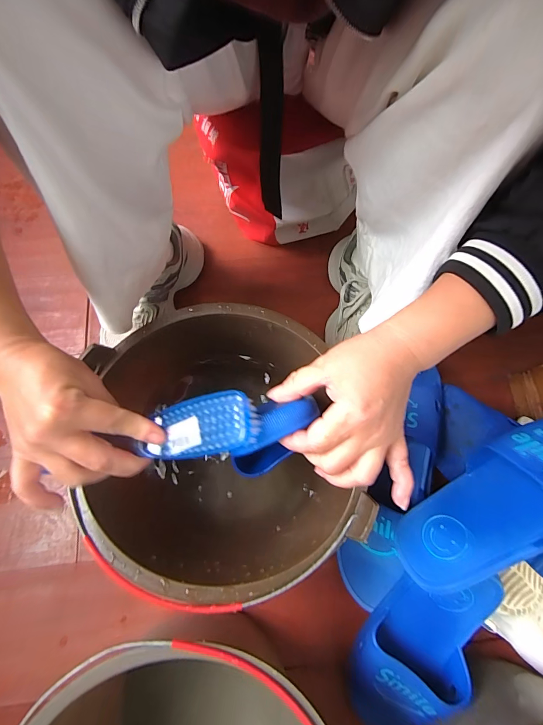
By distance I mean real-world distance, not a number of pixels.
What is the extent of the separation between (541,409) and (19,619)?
2.641ft

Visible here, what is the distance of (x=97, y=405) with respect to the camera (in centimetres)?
23.0

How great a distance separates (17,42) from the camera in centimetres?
17.9

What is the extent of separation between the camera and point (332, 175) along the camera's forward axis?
55.6 centimetres

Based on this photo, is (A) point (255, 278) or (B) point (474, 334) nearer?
(B) point (474, 334)

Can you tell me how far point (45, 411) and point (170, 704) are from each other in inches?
17.86

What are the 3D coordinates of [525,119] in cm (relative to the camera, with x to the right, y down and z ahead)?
(14.4, -13.8, 19.0)

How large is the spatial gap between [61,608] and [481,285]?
631 millimetres

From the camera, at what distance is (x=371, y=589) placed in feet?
1.402

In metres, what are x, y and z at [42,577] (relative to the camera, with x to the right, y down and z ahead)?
(-0.324, 0.304, 0.472)

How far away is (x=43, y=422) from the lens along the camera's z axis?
0.690 feet

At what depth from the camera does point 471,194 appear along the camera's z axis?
232 millimetres

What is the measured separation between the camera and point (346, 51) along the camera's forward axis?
262 mm

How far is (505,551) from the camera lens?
312mm

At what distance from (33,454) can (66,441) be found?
1.21 inches

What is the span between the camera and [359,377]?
227mm

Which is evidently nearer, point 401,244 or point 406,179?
point 406,179

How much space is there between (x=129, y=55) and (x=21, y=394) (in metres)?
0.227

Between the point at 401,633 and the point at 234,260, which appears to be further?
the point at 234,260

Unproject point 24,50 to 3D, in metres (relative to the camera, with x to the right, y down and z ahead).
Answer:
(-0.135, -0.170, 0.182)

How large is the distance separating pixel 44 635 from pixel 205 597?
33.7 centimetres

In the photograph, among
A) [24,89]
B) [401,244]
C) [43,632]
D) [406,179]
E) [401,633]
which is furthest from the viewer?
[43,632]

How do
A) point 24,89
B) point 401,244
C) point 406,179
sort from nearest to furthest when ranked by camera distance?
1. point 24,89
2. point 406,179
3. point 401,244
